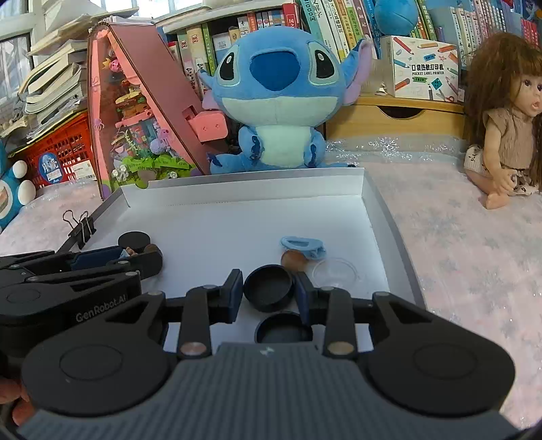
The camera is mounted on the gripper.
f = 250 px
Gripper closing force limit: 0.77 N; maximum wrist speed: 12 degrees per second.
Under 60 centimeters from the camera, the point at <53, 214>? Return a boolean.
True
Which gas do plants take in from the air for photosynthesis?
Plants take in carbon dioxide for photosynthesis.
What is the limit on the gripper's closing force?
The gripper's closing force limit is 0.77 N.
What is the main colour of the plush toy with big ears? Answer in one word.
Blue
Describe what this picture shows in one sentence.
A black gripper reaches over a white tray with dark edges holding a few small round items, with a plush toy, a doll, books and other objects behind it.
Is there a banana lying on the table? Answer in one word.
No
